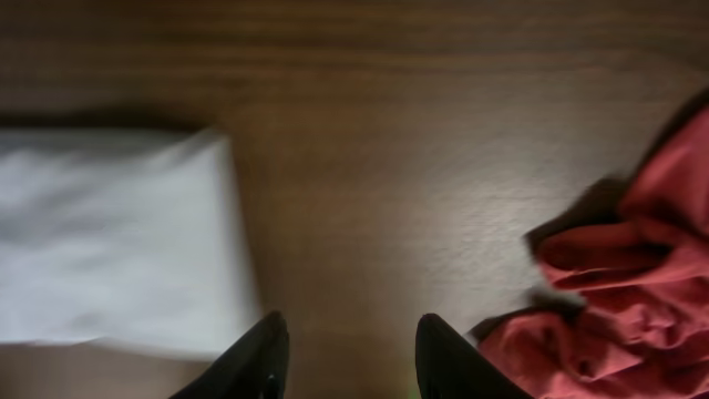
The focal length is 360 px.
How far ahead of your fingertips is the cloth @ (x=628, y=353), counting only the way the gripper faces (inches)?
4.1 inches
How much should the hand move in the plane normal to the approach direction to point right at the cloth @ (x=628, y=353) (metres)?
right by 0.185 metres and down by 0.122 metres
